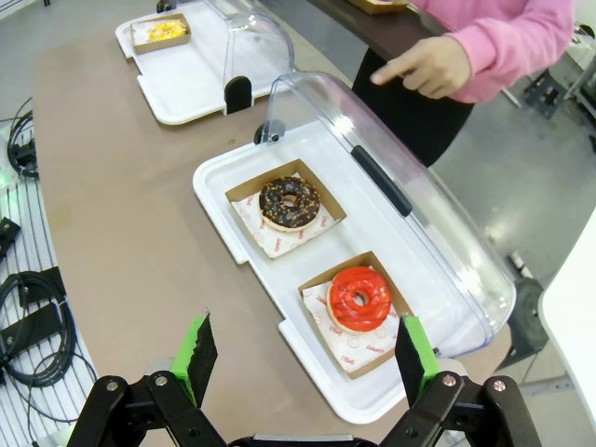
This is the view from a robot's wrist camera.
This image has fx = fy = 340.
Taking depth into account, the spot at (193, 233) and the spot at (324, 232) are 202 millimeters apart.
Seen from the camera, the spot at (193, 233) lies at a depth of 493 millimeters.
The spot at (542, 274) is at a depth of 1693 millimeters.
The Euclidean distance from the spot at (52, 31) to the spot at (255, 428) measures 2882 millimeters.
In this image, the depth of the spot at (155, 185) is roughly 518 millimeters.
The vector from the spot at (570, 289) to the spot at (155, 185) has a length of 891 millimeters.
